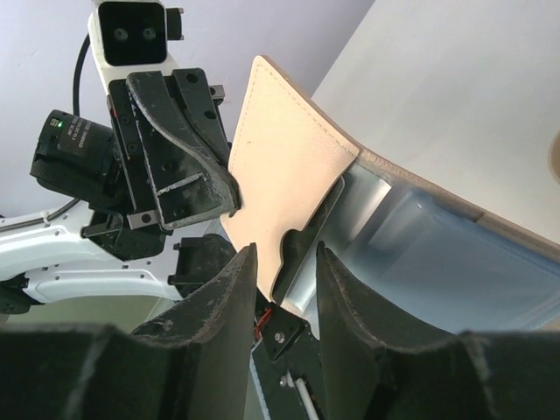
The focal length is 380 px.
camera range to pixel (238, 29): 64.5 cm
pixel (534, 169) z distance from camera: 31.7 cm
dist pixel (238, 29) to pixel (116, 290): 46.3 cm
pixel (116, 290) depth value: 48.5 cm
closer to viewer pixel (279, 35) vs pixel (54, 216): pixel (54, 216)
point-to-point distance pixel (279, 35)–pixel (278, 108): 59.4 cm
